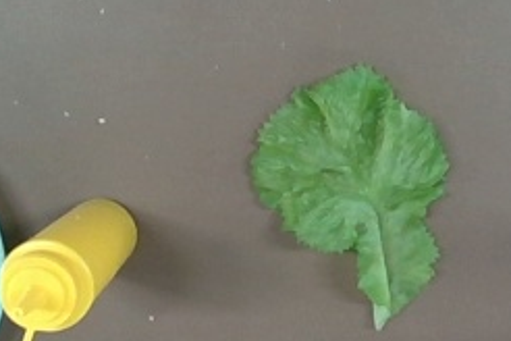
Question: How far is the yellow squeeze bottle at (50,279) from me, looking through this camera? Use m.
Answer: Depth: 0.386 m.

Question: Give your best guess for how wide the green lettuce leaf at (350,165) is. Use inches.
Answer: I'd say 5.6 in.

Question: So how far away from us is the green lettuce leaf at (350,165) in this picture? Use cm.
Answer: Roughly 51.9 cm from the viewpoint.

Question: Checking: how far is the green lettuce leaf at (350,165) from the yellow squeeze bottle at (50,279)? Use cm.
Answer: It's about 21.4 cm.

